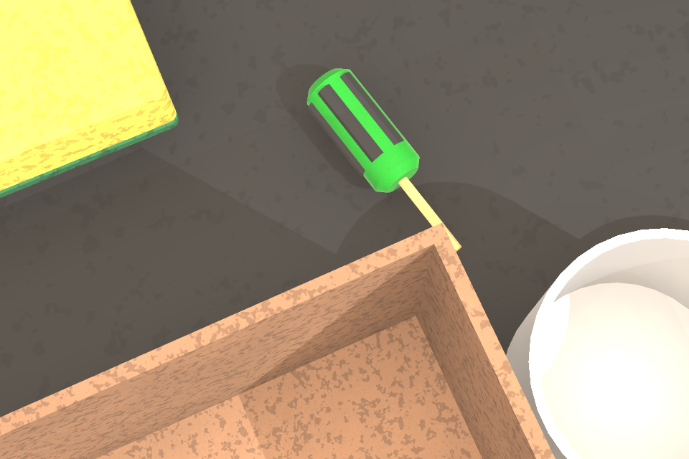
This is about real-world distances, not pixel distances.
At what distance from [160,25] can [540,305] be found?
0.190 meters

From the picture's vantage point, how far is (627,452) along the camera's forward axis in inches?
16.77

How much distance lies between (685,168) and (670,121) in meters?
0.018

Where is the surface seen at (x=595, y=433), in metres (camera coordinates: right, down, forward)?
(0.087, 0.070, 0.427)

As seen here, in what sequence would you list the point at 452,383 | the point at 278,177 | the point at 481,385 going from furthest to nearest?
1. the point at 278,177
2. the point at 452,383
3. the point at 481,385

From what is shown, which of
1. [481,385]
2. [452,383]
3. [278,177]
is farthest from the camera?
[278,177]

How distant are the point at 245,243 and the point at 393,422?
8.4 centimetres

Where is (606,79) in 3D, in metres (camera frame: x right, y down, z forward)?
(0.097, -0.056, 0.461)

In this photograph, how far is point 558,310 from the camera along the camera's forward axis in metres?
0.437

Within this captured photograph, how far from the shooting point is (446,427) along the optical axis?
430mm

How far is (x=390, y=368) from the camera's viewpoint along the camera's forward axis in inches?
17.11

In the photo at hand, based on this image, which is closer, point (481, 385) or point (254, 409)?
point (481, 385)

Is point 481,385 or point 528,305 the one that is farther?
point 528,305

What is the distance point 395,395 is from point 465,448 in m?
0.030

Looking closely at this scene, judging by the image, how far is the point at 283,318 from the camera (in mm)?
332

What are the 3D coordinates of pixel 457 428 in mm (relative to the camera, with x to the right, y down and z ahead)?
(39, 69, 430)

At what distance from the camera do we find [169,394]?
368mm

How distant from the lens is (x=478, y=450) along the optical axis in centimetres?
42.8

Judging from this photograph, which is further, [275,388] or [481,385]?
[275,388]

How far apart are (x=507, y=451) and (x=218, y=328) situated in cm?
9.6

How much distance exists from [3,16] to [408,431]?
0.201m

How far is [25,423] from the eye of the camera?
12.43 inches

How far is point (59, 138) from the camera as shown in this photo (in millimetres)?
423
